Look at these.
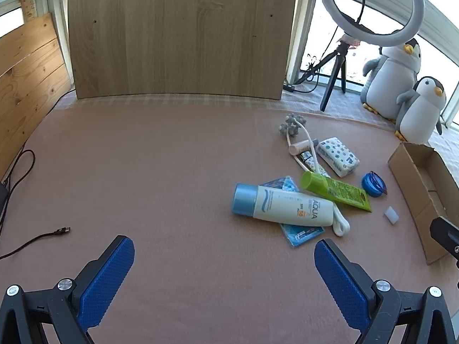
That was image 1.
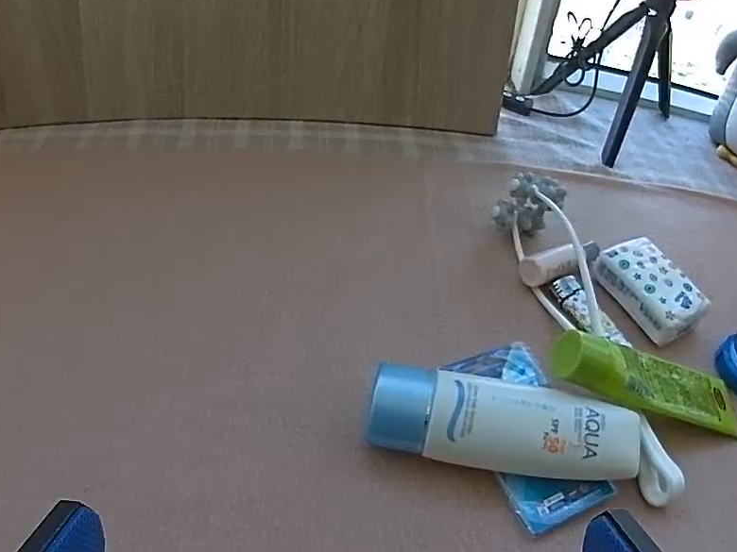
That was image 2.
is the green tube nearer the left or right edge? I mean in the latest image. Right.
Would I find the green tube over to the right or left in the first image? Right.
